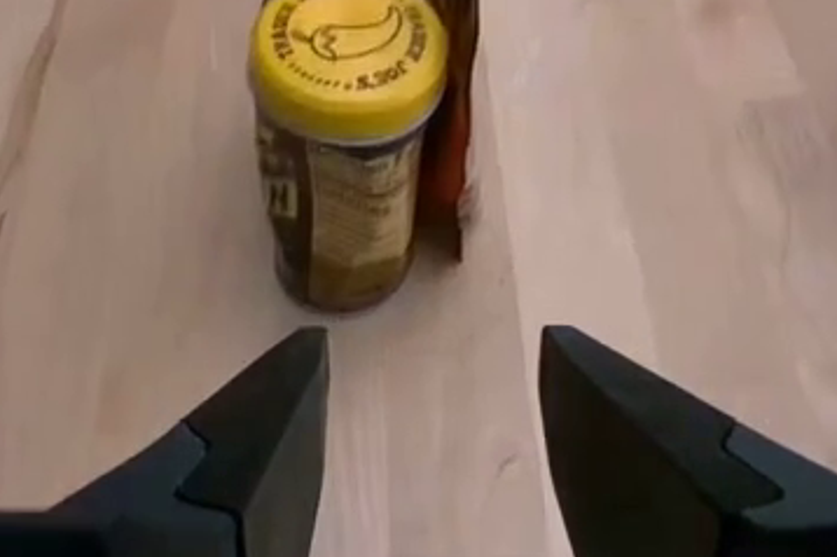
Query: You're looking through the wrist camera. How would you move to aim straight at the yellow-lidded spice jar at pixel column 349, row 38 (inches)? Number only. Count left and down as positive.
Result: (0.5, -1.3)
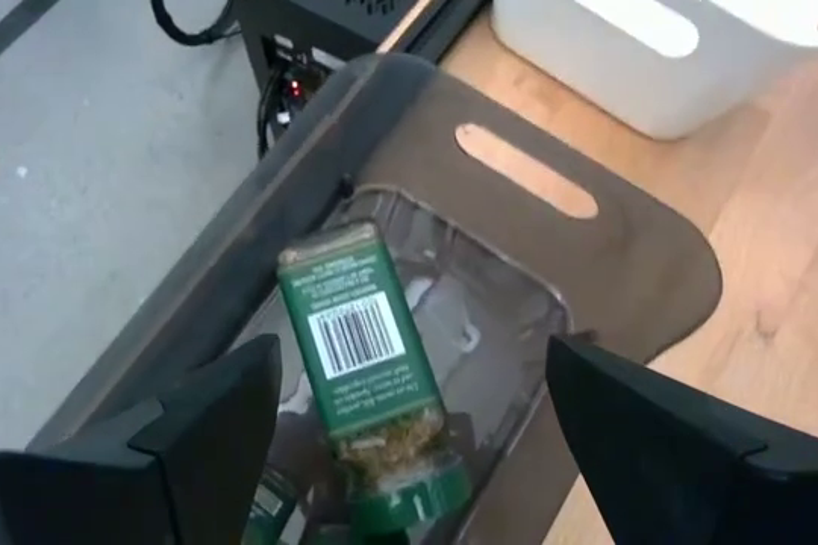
Query: You're looking through the wrist camera. How would you move to aim straight at the green lid at pixel column 433, row 494 (inches)? Number only. Count left and down as positive.
Result: (-0.5, 2.7)
